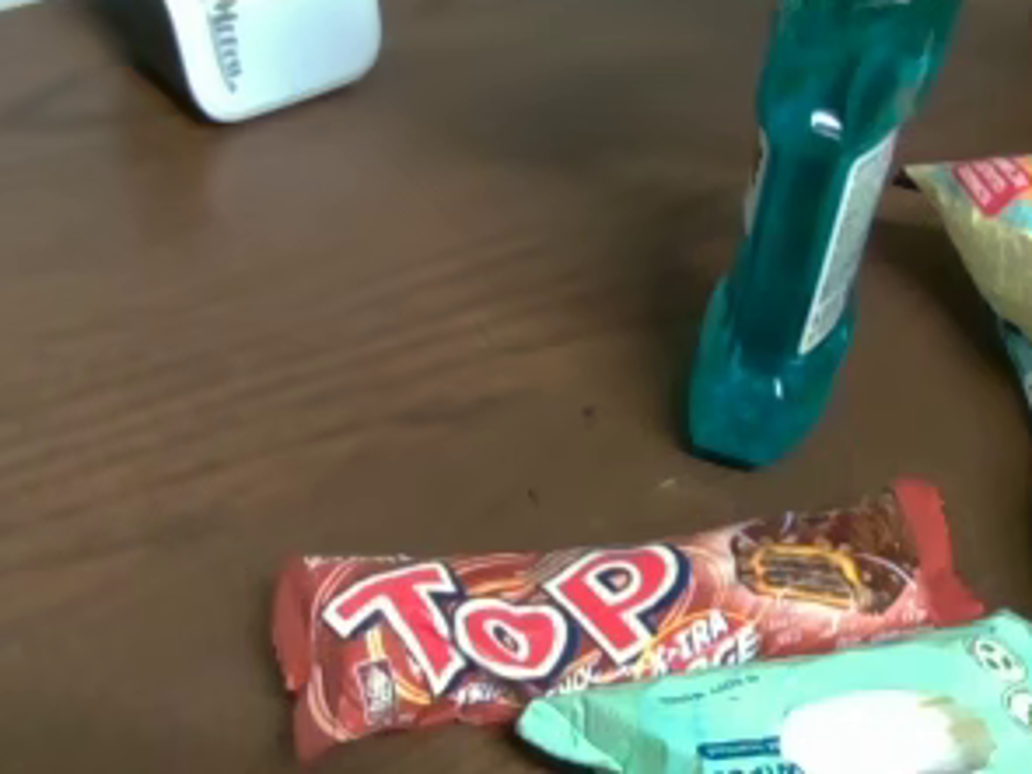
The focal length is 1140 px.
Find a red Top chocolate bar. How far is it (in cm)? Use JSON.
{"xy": [418, 639], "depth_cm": 25.6}
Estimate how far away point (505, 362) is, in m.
0.353
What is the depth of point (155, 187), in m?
0.415
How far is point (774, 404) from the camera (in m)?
0.307
